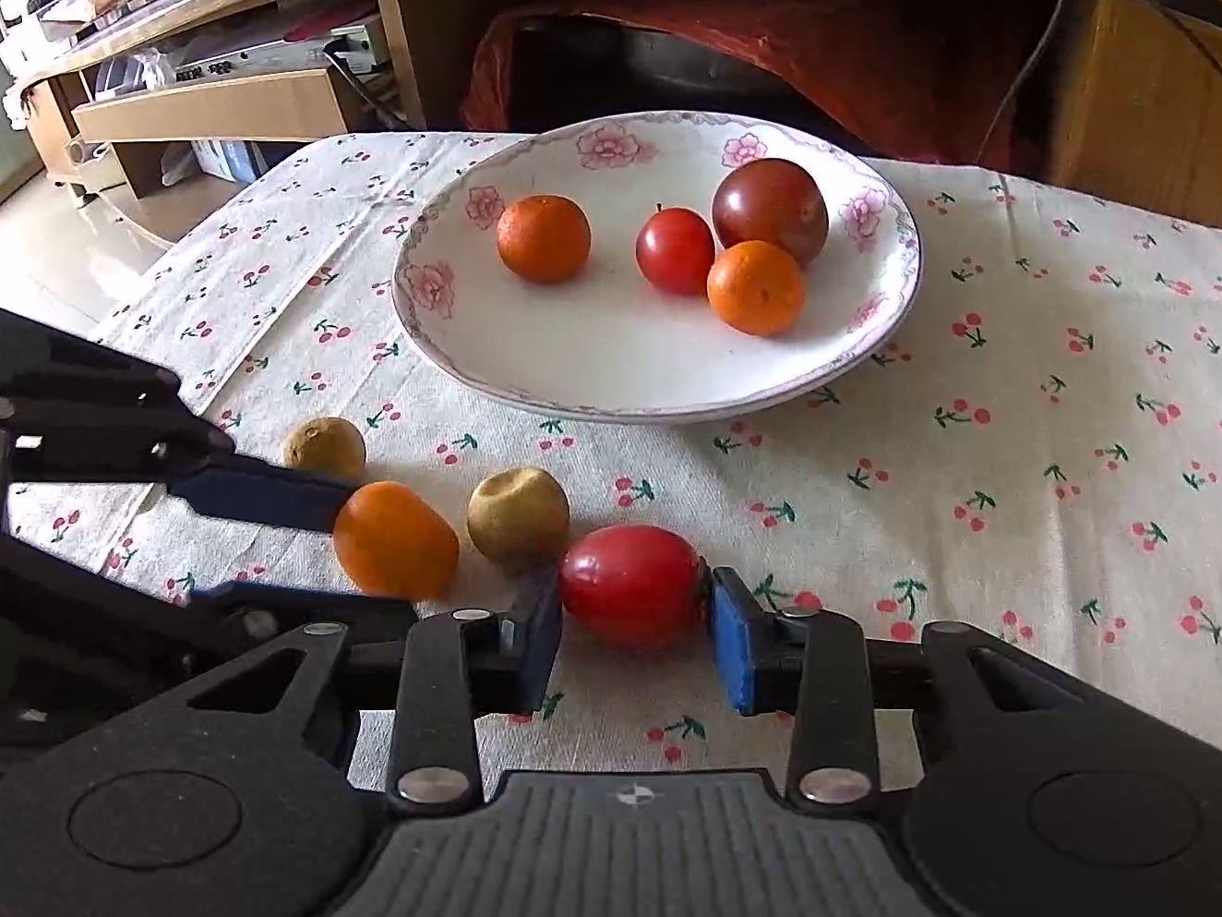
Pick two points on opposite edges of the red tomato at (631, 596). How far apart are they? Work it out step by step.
Actual span ≈ 2.7 cm
Edges: (631, 524), (631, 648)
Span in pixels = 648 − 524 = 124 px
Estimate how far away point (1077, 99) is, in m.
0.250
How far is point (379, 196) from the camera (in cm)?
32.4
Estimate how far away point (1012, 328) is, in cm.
22.1
